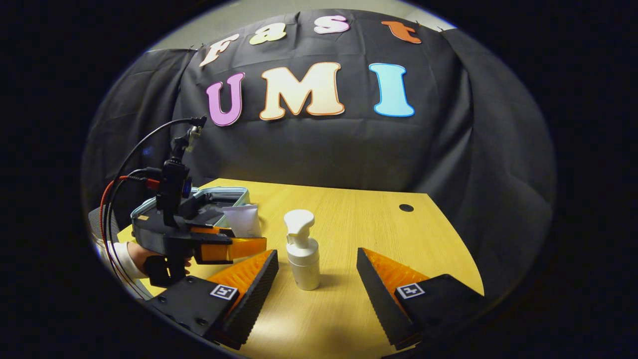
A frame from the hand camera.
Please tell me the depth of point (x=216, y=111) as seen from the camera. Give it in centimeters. Maybe 66.8 cm.
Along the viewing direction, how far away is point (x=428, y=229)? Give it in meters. The camera is 0.372 m from point (x=428, y=229).
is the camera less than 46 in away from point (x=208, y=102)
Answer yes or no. Yes
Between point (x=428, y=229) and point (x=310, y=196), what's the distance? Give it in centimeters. That's roughly 45.2 cm.
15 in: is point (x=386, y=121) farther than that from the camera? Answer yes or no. Yes
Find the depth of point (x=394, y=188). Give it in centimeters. Looks like 65.1 cm.
